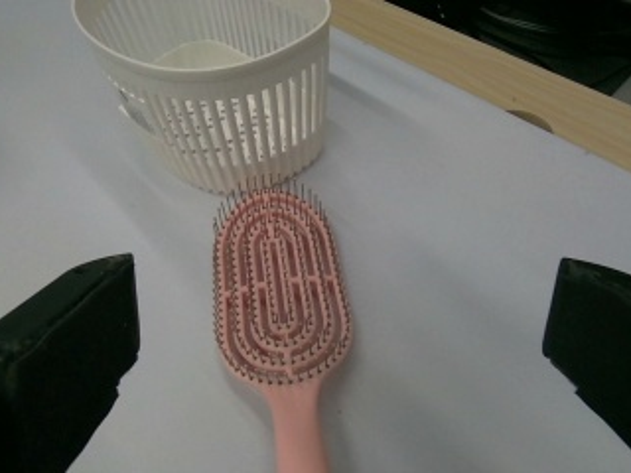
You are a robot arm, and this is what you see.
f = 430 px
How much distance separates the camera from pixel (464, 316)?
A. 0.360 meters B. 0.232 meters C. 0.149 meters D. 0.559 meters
B
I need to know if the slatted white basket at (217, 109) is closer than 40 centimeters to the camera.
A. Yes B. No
A
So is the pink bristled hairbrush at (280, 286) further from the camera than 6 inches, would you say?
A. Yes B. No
A
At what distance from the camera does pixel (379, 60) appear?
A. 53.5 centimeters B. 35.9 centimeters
B
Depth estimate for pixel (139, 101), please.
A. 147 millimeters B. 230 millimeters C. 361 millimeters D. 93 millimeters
B
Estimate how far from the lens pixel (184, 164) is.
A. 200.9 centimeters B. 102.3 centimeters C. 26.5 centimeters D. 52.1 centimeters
C
